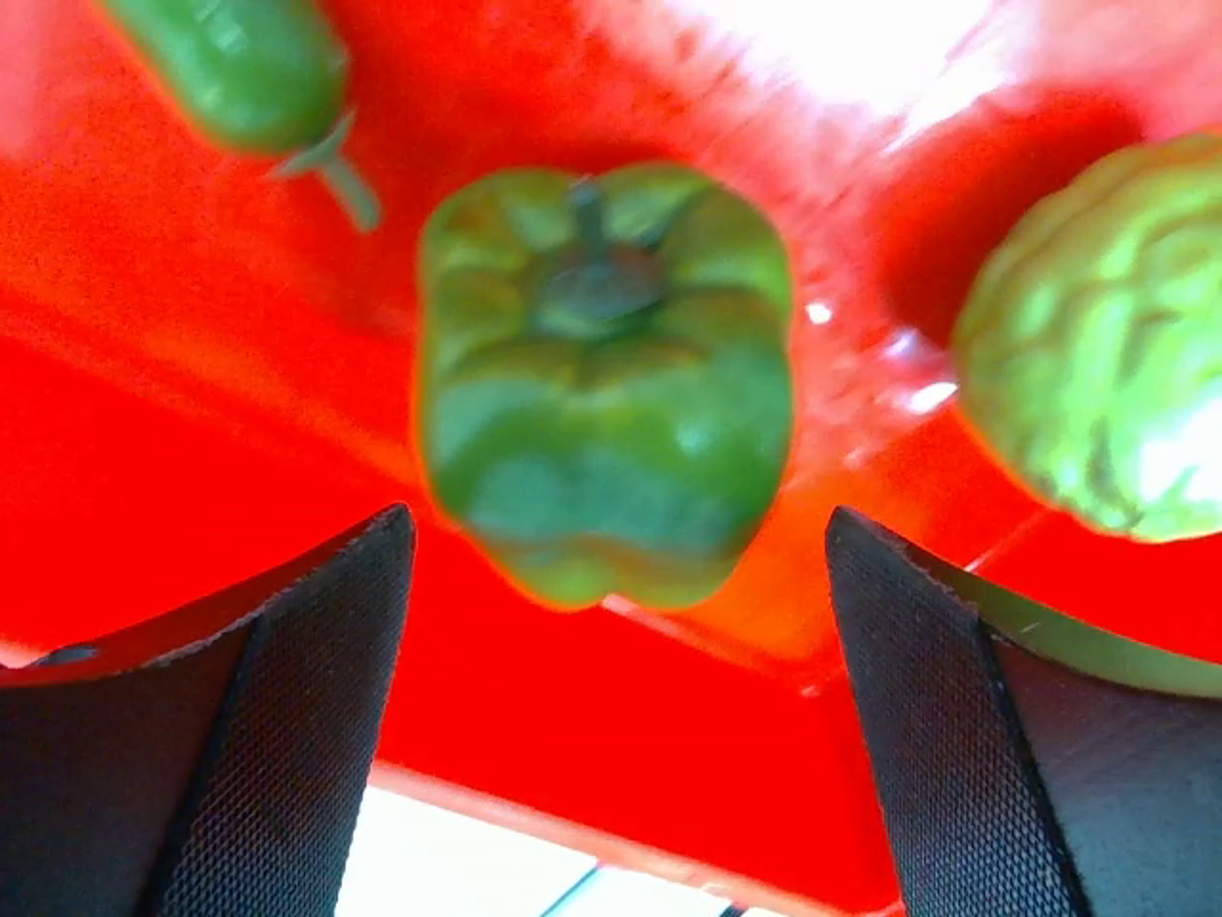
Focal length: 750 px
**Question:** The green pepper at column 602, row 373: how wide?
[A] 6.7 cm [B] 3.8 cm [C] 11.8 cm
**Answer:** [A] 6.7 cm

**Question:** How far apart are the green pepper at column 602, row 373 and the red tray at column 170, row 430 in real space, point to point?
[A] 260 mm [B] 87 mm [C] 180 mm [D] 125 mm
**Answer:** [D] 125 mm

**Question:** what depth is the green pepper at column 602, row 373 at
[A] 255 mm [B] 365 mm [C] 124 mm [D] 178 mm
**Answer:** [C] 124 mm

